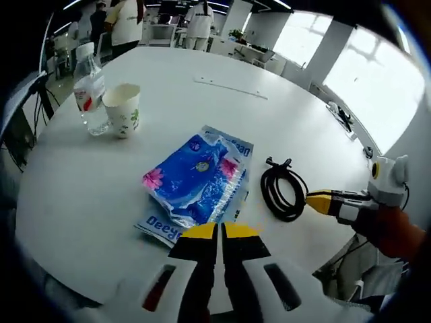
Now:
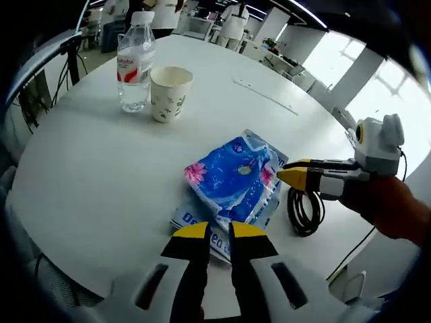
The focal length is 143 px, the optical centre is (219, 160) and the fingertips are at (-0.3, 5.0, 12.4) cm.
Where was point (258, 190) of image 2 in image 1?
[220, 183]
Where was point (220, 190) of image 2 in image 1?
[178, 190]
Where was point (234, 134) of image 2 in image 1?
[192, 133]
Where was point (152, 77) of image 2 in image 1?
[103, 101]
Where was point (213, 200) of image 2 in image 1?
[169, 201]
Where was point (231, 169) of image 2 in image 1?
[189, 168]
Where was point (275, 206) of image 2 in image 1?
[244, 197]
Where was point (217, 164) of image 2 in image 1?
[175, 166]
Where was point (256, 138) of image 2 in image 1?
[213, 132]
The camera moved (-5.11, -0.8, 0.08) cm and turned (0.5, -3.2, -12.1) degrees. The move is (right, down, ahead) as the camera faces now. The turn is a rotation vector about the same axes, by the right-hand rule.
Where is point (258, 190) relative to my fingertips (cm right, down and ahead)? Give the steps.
In image 1: (220, 183)
Lens distortion: small
With the camera's turn undone = (220, 183) rotated by (-0.5, 3.2, 12.1) degrees = (223, 185)
Shift in x = 223 - 258 = -35 px
Pixels from centre = 223 - 219 = 4 px
Depth = (focal length * move right - pixels from centre * move ahead) / shift = (143 * (-5.11) - 4 * 0.08) / (-35) = (-730.73 - 0.32) / (-35) = -731.05 / (-35) = 20.9 cm
Right of the camera ≈ 5.9 cm
Down from the camera ≈ 4.5 cm
From the fingertips = (right, down, depth) - fingertips = (5.9, 4.5, 20.9) - (-0.3, 5.0, 12.4) = (6.2, -0.5, 8.5) cm
Would closing now pinch that exact spot? no
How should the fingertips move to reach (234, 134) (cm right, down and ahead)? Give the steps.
In image 1: (192, 133)
Lens distortion: small
With the camera's turn undone = (192, 133) rotated by (-0.5, 3.2, 12.1) degrees = (206, 130)
Shift in x = 206 - 234 = -28 px
Pixels from centre = 206 - 219 = -13 px
Depth = (focal length * move right - pixels from centre * move ahead) / shift = (143 * (-5.11) - (-13) * 0.08) / (-28) = (-730.73 - (-1.04)) / (-28) = -729.69 / (-28) = 26.1 cm
Right of the camera = (x - centre x) * depth / focal length = (234 - 219) * 26.1 / 143 = 2.7 cm
Down from the camera = (y - centre y) * depth / focal length = (134 - 160) * 26.1 / 143 = -4.7 cm
From the fingertips = (right, down, depth) - fingertips = (2.7, -4.7, 26.1) - (-0.3, 5.0, 12.4) = (3.0, -9.7, 13.7) cm
Would closing now pinch that exact spot? no
